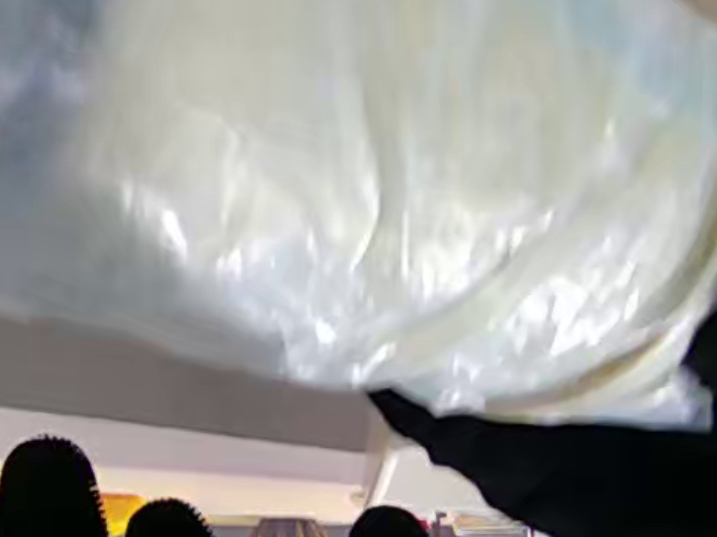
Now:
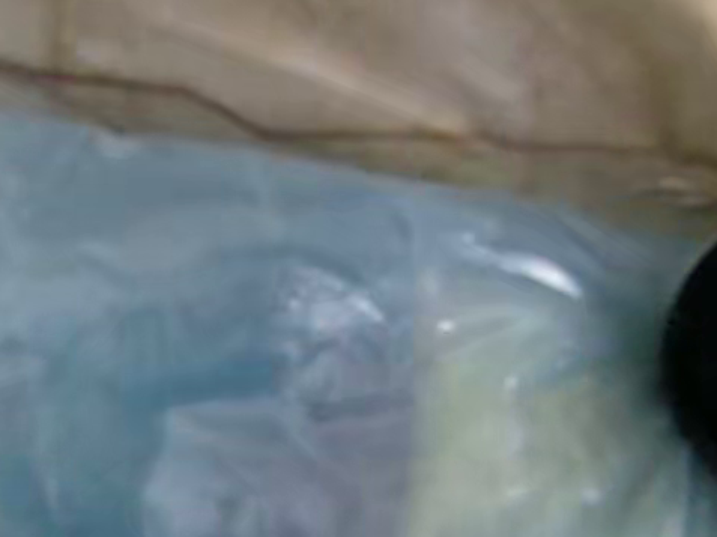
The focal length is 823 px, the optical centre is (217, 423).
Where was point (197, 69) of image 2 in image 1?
out of view
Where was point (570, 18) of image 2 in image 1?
out of view
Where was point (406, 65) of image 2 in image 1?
out of view
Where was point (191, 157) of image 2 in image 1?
out of view
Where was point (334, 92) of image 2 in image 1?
out of view
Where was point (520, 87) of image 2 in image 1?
out of view
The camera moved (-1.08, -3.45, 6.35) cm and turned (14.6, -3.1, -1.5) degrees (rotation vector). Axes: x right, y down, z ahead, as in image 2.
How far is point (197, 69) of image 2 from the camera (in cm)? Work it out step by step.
In image 1: out of view, so can't triangulate
Depth by eye ≈ 8.3 cm
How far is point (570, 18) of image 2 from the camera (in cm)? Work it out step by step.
In image 1: out of view, so can't triangulate
Depth by eye ≈ 7.1 cm
